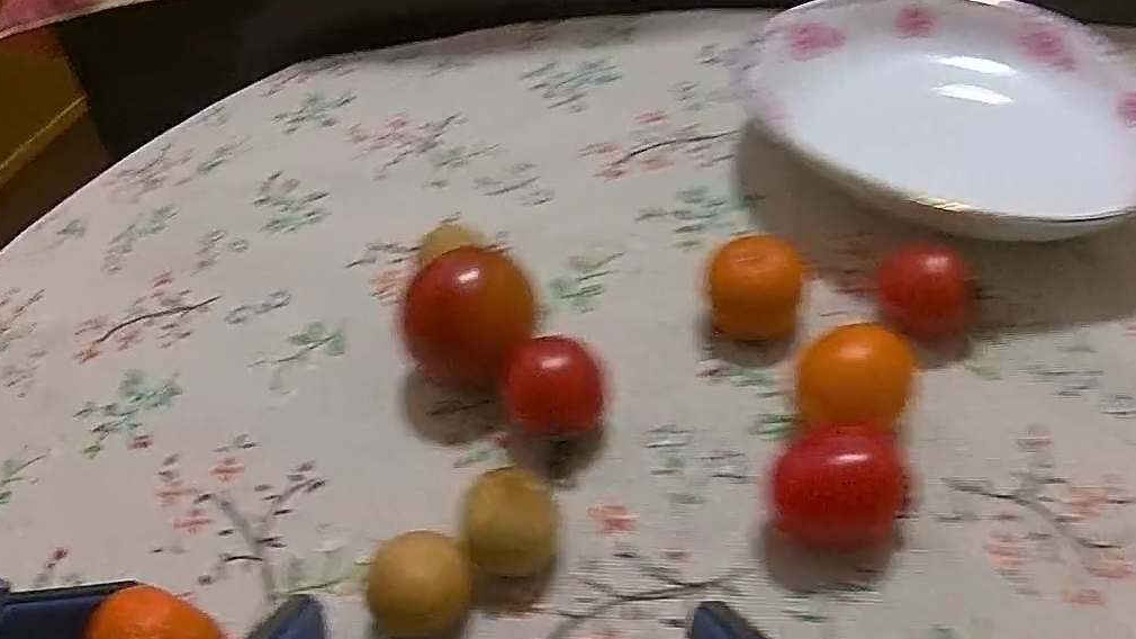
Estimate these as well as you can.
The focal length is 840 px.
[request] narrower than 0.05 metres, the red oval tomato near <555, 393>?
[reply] Yes
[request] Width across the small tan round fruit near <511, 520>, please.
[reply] About 0.023 metres across.
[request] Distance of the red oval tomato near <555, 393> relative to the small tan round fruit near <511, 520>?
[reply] 0.041 metres
